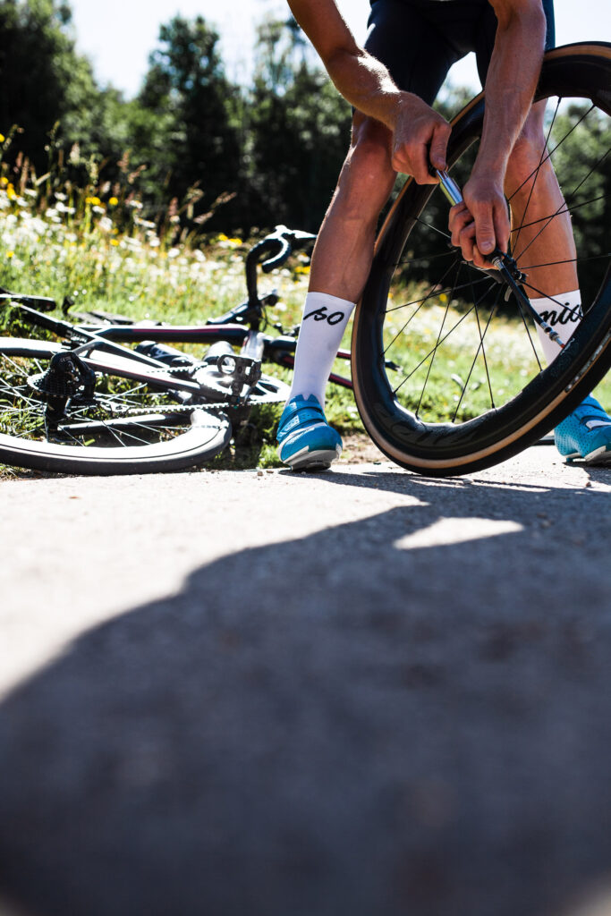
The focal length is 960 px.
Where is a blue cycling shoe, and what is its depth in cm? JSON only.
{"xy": [307, 436], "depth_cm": 151.1}
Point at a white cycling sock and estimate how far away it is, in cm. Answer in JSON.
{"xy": [318, 343], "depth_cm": 162.1}
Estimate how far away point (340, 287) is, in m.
1.622
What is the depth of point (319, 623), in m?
0.898
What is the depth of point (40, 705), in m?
0.804
